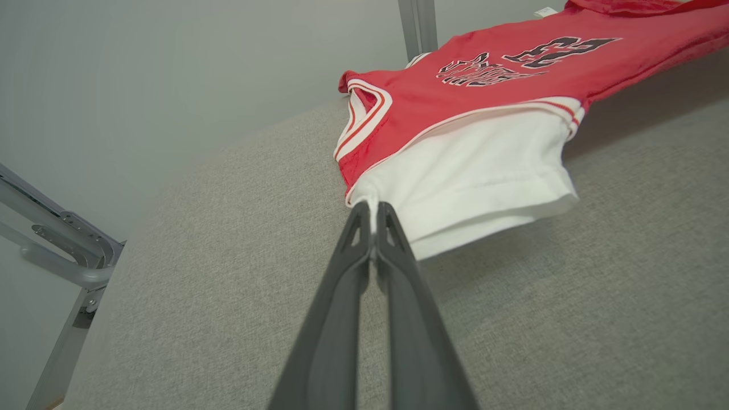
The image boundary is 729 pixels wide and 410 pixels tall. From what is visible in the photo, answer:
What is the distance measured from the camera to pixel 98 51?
1.693ft

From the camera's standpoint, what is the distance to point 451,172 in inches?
5.44

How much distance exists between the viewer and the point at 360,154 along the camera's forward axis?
0.26 m

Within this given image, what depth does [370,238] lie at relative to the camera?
88 mm

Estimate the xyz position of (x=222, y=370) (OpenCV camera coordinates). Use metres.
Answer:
(-0.092, 0.113, 0.176)

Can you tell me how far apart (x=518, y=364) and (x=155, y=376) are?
0.769 feet

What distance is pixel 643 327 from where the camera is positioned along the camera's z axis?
136mm

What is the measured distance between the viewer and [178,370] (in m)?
0.18

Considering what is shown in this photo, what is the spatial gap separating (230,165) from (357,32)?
453mm

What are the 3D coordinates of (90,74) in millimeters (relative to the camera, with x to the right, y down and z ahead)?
(-554, -247, 536)

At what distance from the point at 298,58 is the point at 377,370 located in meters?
0.64

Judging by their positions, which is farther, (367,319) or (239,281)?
(239,281)

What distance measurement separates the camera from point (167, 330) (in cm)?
21.0

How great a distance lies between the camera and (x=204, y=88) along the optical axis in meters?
0.61

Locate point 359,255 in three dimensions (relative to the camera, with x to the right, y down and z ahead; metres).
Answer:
(-0.001, 0.017, 0.081)

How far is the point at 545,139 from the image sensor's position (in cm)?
14.2

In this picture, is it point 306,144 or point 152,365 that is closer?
point 152,365

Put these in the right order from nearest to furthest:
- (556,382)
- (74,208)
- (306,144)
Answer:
(556,382) → (306,144) → (74,208)

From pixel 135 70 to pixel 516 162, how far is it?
2.396ft

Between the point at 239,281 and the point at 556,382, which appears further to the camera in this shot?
the point at 239,281

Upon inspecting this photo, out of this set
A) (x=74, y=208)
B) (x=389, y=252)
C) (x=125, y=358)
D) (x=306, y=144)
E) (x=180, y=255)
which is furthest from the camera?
(x=74, y=208)

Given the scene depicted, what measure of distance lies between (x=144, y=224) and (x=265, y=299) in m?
0.24

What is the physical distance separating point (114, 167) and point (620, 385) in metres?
0.93
